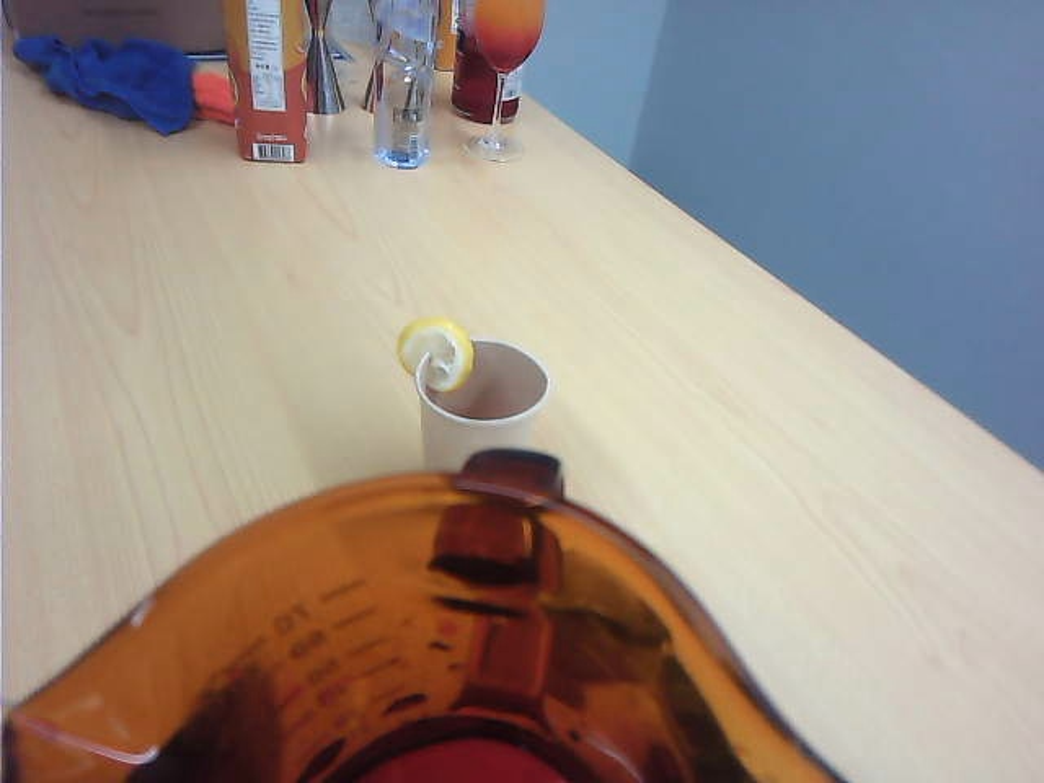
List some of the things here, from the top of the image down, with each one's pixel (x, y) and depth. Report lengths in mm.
- orange juice carton: [266, 41]; 706 mm
- clear glass bottle: [403, 77]; 776 mm
- blue cloth: [145, 80]; 840 mm
- dark red bottle: [473, 88]; 930 mm
- orange cloth: [212, 93]; 842 mm
- metal jigger: [325, 97]; 912 mm
- lemon slice: [449, 348]; 418 mm
- white paper cup: [506, 387]; 445 mm

